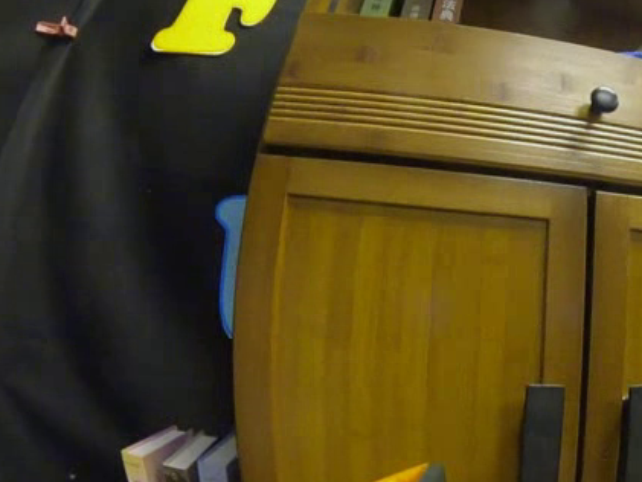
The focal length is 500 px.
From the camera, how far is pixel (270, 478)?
About 36 cm from the camera.
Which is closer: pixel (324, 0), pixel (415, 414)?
Pixel (415, 414) is closer to the camera.
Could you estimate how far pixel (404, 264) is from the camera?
Somewhere near 37 cm.
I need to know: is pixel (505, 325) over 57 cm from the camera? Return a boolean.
false
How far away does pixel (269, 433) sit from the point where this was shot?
Looks like 37 cm.
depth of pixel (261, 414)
37 cm or so.
